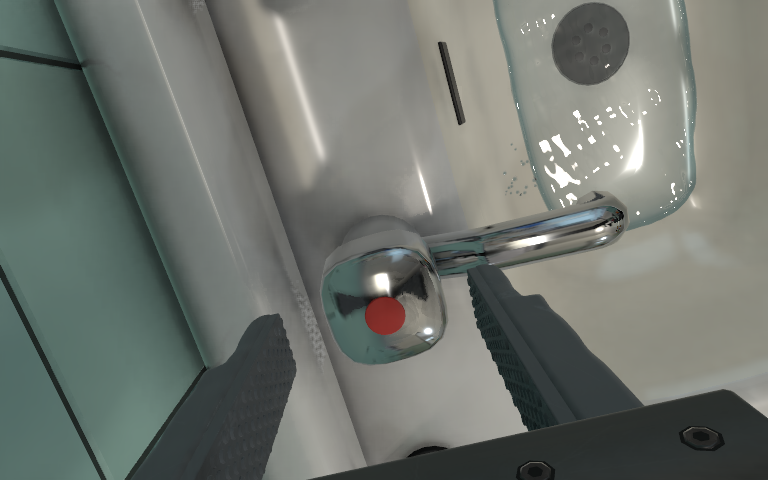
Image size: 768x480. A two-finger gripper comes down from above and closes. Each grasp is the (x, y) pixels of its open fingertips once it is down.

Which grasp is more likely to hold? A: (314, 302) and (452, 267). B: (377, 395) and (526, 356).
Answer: A

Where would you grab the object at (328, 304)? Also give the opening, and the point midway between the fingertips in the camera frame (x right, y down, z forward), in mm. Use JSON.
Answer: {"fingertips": [[307, 311], [460, 264]], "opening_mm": 72, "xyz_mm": [0, 22, 225]}

